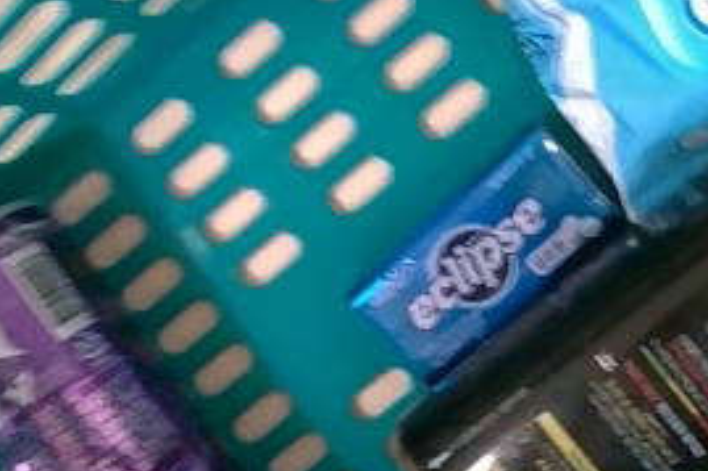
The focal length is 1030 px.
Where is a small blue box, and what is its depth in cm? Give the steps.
Pixel: (525, 224)
Edge pixels: (393, 339), (580, 173)
Apparent size = √((580 - 393)² + (339 - 173)²) = 250 px
True size ≈ 7.2 cm
Depth = focal length · true size / apparent size = 1030 · 7.2 / 250 = 29.7 cm
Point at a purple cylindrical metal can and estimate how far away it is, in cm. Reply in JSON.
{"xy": [85, 430], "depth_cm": 28.2}
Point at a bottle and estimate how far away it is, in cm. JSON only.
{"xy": [582, 424], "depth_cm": 26.3}
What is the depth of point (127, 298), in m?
0.329
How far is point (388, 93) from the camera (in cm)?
31.4
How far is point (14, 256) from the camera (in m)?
0.282
